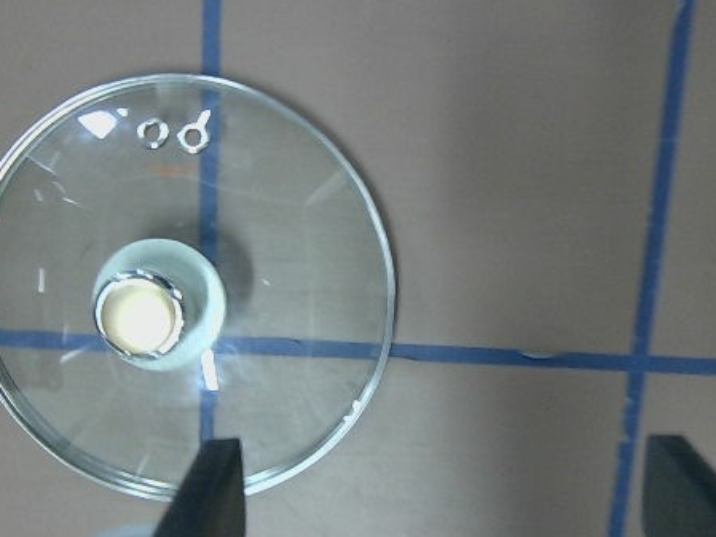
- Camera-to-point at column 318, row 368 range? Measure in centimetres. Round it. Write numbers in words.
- forty-two centimetres
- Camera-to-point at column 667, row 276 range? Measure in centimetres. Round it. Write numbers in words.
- thirty-nine centimetres
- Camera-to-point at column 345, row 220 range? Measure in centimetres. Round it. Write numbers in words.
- forty centimetres
